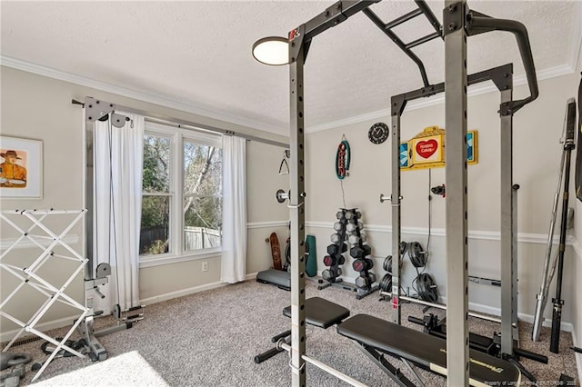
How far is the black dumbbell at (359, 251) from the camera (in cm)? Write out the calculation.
Edges: (349, 253), (371, 250)
True size ~ 29.4 cm
Apparent size = sqrt((371 - 349)**2 + (253 - 250)**2) = 22 px
Focal length ~ 280 px
Distance from the camera = focal length * true size / apparent size = 280 * 29.4 / 22 = 374.2 cm
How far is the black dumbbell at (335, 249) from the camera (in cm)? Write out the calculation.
Edges: (326, 249), (347, 249)
True size ~ 29.2 cm
Apparent size = 347 - 326 = 21 px
Distance from the camera = focal length * true size / apparent size = 280 * 29.2 / 21 = 389.3 cm
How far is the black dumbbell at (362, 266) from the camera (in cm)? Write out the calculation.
Edges: (352, 265), (373, 265)
True size ~ 28.6 cm
Apparent size = 373 - 352 = 21 px
Distance from the camera = focal length * true size / apparent size = 280 * 28.6 / 21 = 381.3 cm
